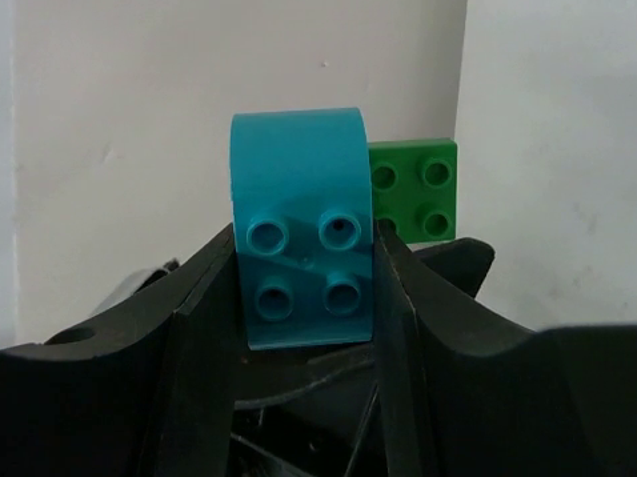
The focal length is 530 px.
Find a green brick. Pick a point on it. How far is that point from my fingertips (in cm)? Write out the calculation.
Where the fingertips would meet: at (310, 230), depth ≈ 14.9 cm
Green brick: at (413, 172), depth ≈ 15.0 cm
Ahead = object depth − fingertip depth = 15.0 − 14.9 = 0.1 cm
Right of the fingertips ≈ 2.9 cm
Down from the fingertips ≈ -1.6 cm
Distance = √(ahead² + right² + down²) = √(0.1² + 2.9² + (-1.6)²) = 3.3 cm
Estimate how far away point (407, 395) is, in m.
0.073
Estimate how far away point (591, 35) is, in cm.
41.4
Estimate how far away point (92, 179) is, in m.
0.671
